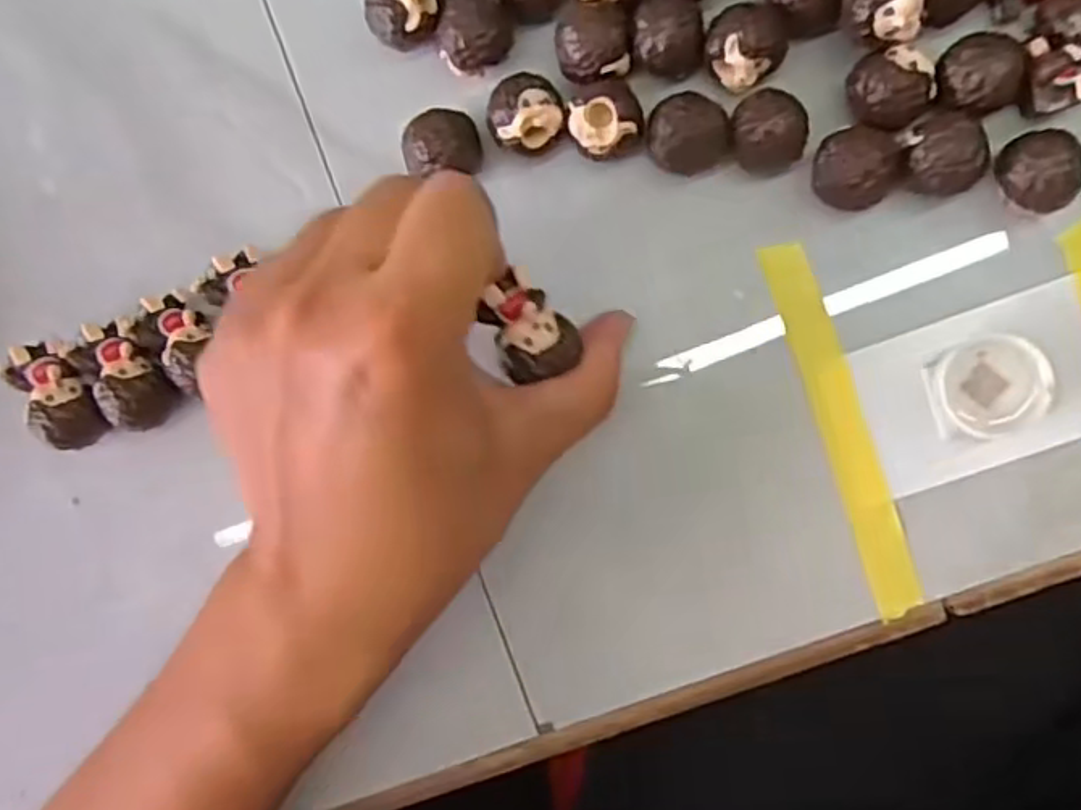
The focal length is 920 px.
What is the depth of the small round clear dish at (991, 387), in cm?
29.2
